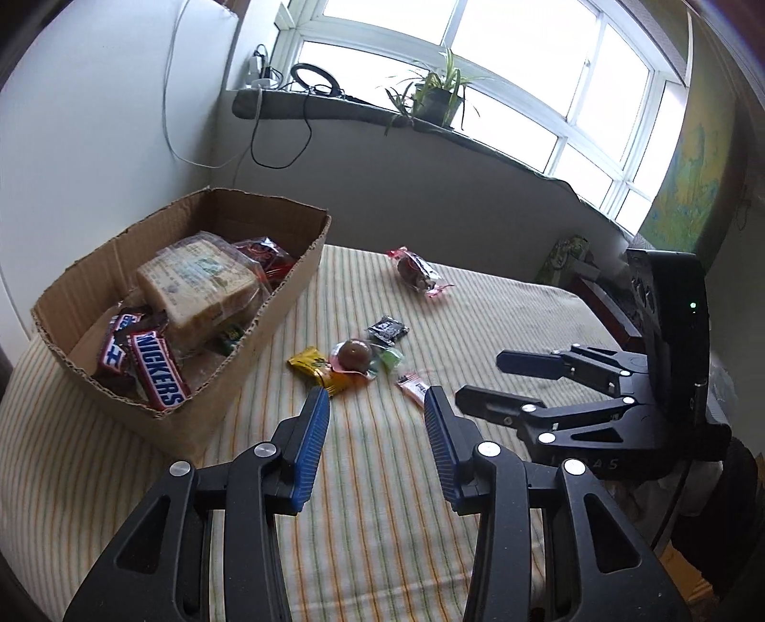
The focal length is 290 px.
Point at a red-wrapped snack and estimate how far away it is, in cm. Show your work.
Location: (415, 271)
Edge pixels: (406, 284), (426, 262)
Size in pixels = √((426 − 406)² + (284 − 262)²) = 30 px
Physical size ≈ 3.4 cm
Depth = focal length × physical size ÷ size in pixels = 290 × 3.4 ÷ 30 = 32.9 cm
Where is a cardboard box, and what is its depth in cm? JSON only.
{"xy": [219, 210], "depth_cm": 30.4}
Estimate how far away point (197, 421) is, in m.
0.119
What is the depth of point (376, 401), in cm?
21.4
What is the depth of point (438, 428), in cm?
9.4
